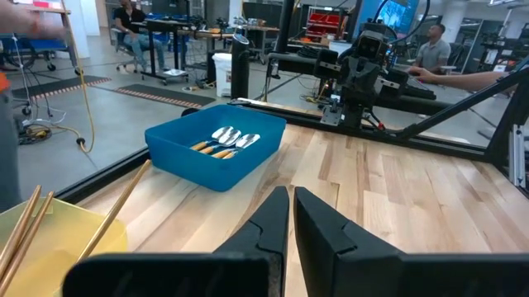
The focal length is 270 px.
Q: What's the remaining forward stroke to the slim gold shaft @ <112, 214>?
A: about 13.2 cm
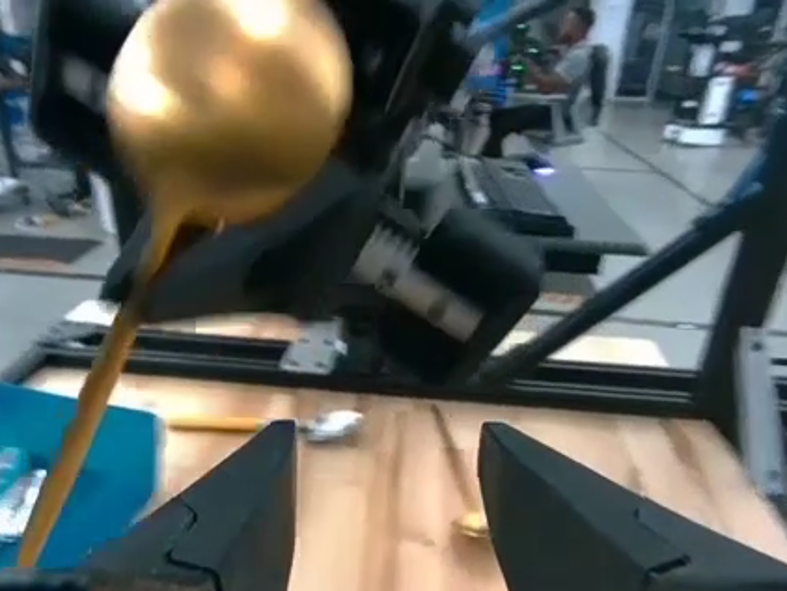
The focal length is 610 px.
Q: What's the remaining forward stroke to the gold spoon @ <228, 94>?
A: about 3.8 cm
